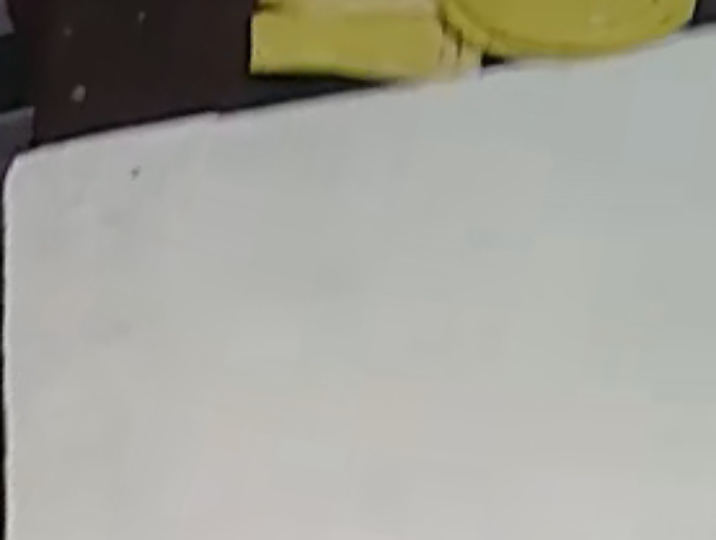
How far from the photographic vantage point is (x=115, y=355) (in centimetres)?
40.6

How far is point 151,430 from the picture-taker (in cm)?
38.5

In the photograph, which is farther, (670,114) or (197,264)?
(670,114)

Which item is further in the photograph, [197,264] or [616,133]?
[616,133]

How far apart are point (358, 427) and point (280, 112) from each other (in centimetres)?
15.2

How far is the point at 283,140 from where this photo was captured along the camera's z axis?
18.99 inches

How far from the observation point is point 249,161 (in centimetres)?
47.6

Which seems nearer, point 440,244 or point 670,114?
point 440,244

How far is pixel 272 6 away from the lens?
1.790 feet

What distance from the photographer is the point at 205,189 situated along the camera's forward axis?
0.467 m

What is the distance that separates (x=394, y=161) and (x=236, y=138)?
5.6 centimetres

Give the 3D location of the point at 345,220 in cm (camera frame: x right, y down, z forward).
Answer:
(-0.4, -1.5, 44.9)

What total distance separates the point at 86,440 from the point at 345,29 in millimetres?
210

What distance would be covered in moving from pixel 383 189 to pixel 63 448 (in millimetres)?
138

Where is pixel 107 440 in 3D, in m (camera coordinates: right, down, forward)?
(-0.066, 0.045, 0.383)

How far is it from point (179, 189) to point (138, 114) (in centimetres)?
4.6

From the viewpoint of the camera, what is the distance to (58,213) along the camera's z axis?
464mm

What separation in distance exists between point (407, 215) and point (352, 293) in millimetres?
37

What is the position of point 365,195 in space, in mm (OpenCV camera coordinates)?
(2, -24, 459)

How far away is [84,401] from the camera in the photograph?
1.297 feet

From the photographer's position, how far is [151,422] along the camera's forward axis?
0.387 m
